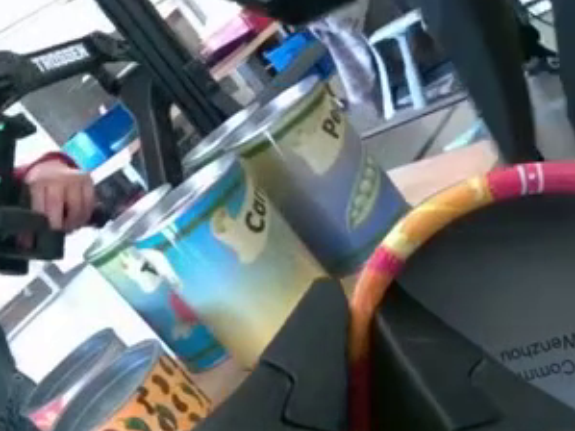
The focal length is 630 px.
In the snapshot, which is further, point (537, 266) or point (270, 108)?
point (270, 108)

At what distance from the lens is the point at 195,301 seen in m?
0.309

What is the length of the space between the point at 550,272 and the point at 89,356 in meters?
0.304

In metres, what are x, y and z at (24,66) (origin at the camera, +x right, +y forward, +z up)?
(-0.216, 0.513, 0.123)

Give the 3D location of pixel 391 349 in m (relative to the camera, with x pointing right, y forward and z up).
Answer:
(0.013, 0.079, -0.017)

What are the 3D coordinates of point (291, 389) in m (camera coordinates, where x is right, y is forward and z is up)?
(0.000, 0.067, -0.018)

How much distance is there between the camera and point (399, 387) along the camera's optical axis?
0.077 metres

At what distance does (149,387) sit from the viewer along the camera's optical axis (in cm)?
27.0

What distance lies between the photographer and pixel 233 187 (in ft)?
0.987

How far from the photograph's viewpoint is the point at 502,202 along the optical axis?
97 mm

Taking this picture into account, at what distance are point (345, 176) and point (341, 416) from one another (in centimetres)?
28.6

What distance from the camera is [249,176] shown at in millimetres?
315

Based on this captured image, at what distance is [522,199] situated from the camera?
0.316 feet

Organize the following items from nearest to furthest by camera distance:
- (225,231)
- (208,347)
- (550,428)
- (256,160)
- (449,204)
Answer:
(550,428)
(449,204)
(225,231)
(256,160)
(208,347)

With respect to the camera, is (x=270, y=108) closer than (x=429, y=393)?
No

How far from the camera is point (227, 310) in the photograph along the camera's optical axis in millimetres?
309

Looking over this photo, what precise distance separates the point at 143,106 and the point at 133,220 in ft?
0.661

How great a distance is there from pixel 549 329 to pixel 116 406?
20.9 centimetres

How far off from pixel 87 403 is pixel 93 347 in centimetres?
7.9

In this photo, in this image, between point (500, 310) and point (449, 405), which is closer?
point (449, 405)

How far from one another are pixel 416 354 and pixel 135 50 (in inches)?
20.33

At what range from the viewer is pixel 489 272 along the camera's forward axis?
0.102m

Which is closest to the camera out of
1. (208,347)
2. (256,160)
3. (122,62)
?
(256,160)
